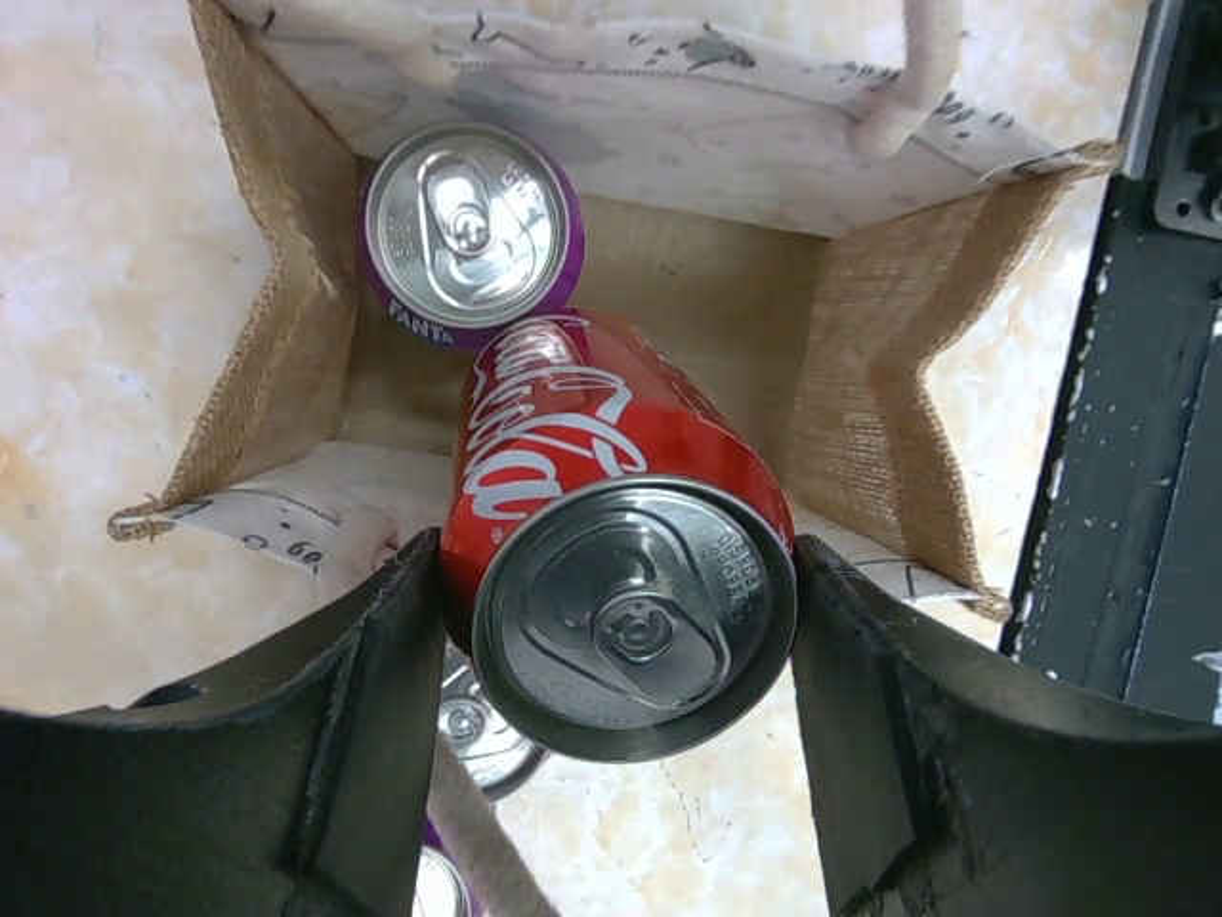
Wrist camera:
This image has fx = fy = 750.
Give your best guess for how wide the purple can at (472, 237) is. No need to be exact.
6 centimeters
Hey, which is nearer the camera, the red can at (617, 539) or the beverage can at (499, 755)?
the red can
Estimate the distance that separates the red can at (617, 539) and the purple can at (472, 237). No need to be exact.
12 centimeters
